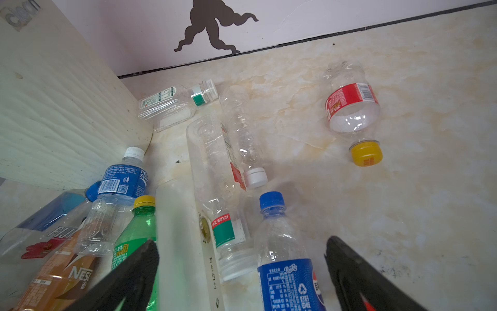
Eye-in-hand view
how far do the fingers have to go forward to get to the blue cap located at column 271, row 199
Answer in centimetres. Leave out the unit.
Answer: 10.0
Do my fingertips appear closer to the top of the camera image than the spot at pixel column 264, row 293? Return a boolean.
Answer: True
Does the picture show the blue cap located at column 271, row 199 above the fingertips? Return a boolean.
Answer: True
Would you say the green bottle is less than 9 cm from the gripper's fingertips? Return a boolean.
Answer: False
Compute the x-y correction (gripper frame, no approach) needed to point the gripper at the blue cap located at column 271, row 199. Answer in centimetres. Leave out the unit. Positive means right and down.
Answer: [+3.9, +5.9]
